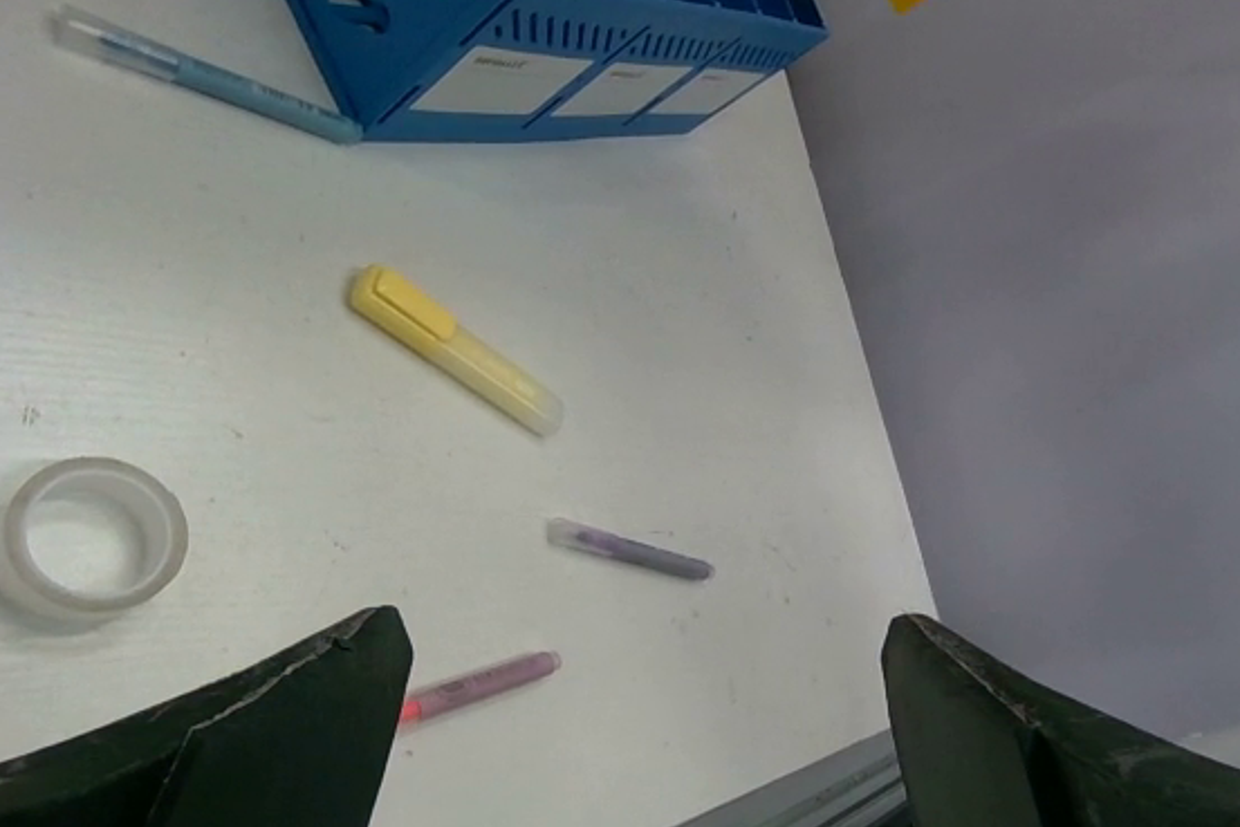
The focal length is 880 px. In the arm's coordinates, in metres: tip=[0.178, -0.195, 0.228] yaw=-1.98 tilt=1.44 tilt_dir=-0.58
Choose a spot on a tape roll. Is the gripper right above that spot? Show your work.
Tape roll: at (86, 539)
Where the gripper would land: (128, 782)
Gap right in the picture ~ -0.034 m
Gap up in the picture ~ 0.071 m
Picture right, in the arm's axes = (cos(yaw), sin(yaw)) = (cos(-1.98), sin(-1.98)) = (-0.398, -0.917)
Picture up, in the arm's axes = (-sin(yaw), cos(yaw)) = (0.917, -0.398)
Move = gap right * picture right + gap up * picture up = -0.034 * (-0.398, -0.917) + 0.071 * (0.917, -0.398) = (0.079, 0.003) m
Goal = tip + move = (0.178, -0.195) + (0.079, 0.003) = (0.257, -0.192) m
Distance to move = sqrt(0.079**2 + 0.003**2) = 0.079 m
Lined up (within 0.02 m)? 0.079 >= 0.02, so no
